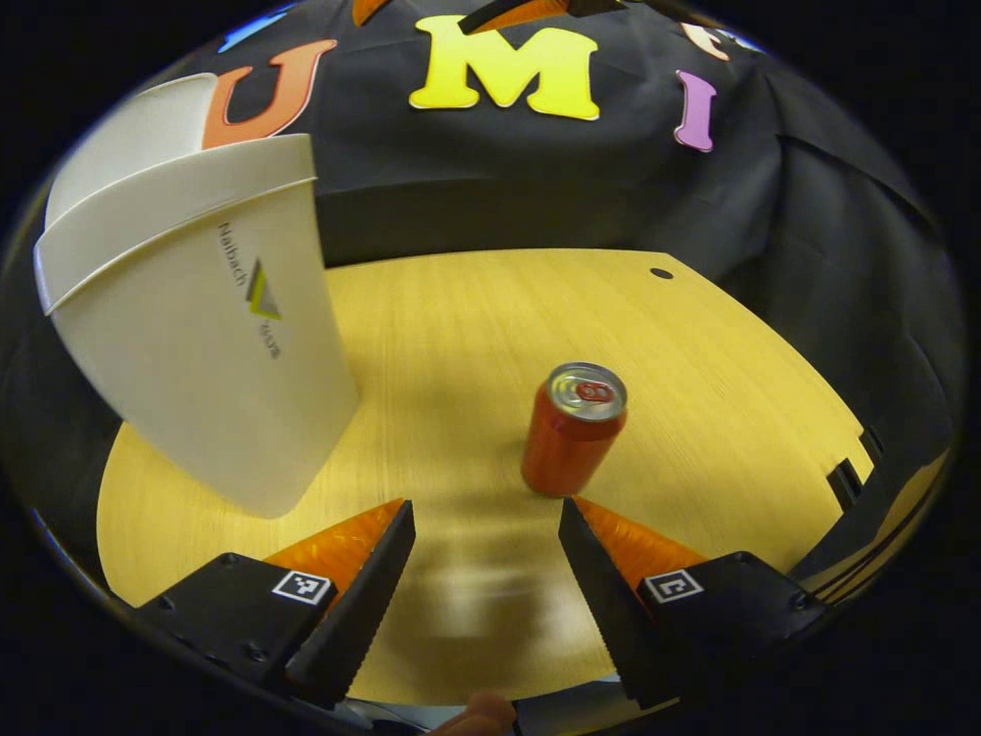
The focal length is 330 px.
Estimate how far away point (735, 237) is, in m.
0.699
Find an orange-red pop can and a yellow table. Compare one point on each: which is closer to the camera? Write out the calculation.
Orange-red pop can: at (573, 429), depth ≈ 18.2 cm
Yellow table: at (740, 409), depth ≈ 32.7 cm
Compare the depths: 18.2 < 32.7
Answer: orange-red pop can
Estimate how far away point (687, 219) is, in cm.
64.7
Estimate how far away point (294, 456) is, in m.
0.216
